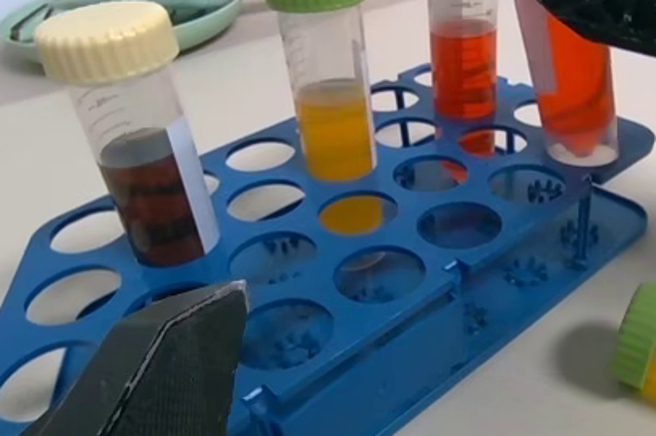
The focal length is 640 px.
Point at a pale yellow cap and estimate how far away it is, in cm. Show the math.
Location: (104, 42)
Edges: (41, 58), (170, 26)
Apparent size = √((170 − 41)² + (58 − 26)²) = 133 px
True size ≈ 3.2 cm
Distance = focal length × true size ÷ apparent size = 640 × 3.2 ÷ 133 = 15.4 cm
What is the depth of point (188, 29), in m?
0.478
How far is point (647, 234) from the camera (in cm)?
26.9
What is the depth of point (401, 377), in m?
0.189
